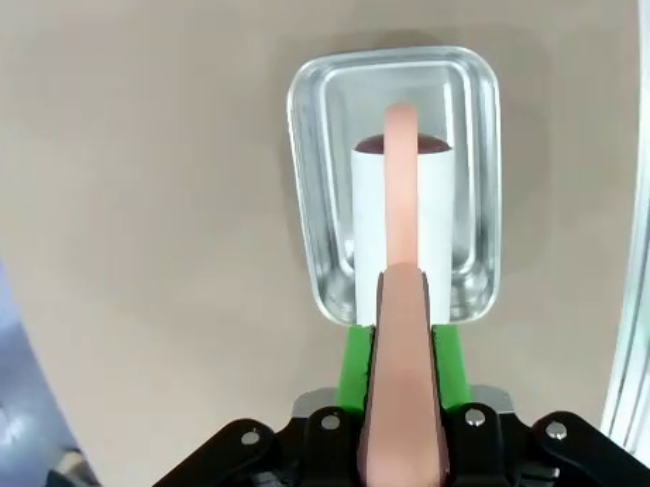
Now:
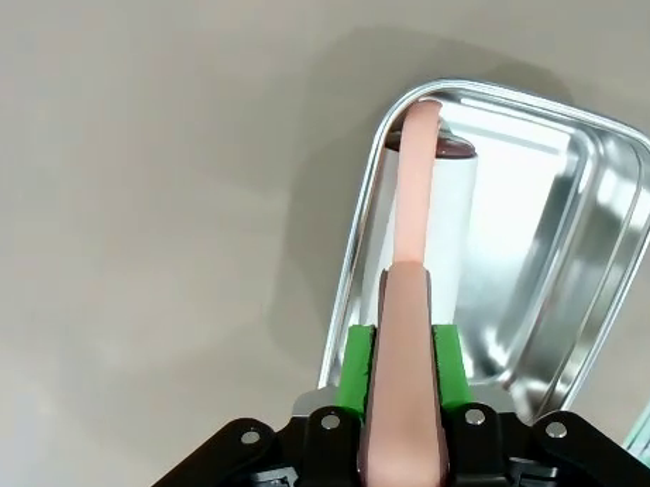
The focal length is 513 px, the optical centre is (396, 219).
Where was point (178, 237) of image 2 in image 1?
[216, 211]
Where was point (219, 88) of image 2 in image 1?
[213, 109]
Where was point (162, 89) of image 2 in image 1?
[181, 120]
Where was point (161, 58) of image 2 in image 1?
[175, 102]
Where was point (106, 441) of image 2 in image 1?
[205, 386]
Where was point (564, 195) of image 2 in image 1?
[459, 109]
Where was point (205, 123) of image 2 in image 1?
[211, 133]
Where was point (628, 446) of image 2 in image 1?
out of view
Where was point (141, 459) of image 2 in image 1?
[233, 395]
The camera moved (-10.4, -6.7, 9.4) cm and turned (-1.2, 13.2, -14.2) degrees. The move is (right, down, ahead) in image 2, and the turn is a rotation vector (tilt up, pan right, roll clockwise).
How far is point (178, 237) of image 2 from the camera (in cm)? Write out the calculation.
In image 1: (216, 211)
Lens distortion: too large to triangulate
Depth ≈ 24.4 cm
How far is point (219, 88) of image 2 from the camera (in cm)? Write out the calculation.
In image 1: (213, 109)
Lens distortion: too large to triangulate
Depth ≈ 21.9 cm
